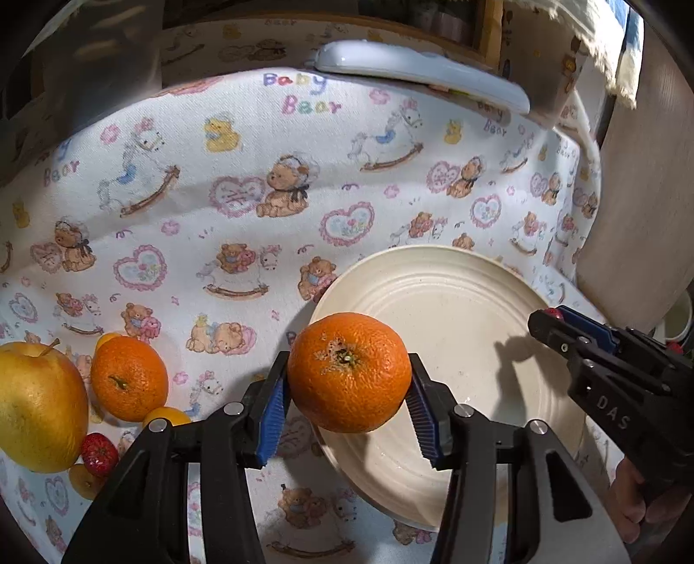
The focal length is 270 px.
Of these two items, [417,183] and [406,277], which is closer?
[417,183]

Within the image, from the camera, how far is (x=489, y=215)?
8.15 inches

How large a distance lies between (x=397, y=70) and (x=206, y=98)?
0.090 m

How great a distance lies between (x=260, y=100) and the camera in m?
0.091

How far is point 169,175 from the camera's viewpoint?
96 mm

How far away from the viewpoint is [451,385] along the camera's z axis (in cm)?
14.7

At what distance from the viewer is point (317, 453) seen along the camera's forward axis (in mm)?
121

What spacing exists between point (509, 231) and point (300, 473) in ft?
0.838

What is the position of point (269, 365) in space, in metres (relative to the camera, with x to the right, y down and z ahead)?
(-0.047, 0.046, 0.154)

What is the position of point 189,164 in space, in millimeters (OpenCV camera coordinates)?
(-72, -57, 97)

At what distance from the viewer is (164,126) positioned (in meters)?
0.080

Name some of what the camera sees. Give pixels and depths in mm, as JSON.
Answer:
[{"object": "pitted rind", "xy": [349, 372], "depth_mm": 86}, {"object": "round cream ceramic plate", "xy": [456, 303], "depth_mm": 188}]

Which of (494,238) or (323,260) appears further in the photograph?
(494,238)

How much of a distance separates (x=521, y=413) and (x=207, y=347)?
21.3 centimetres

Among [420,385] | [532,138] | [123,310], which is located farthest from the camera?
[532,138]

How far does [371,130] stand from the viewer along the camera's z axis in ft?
0.395

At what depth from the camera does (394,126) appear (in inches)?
4.81

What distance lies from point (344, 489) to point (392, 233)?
16.5 cm
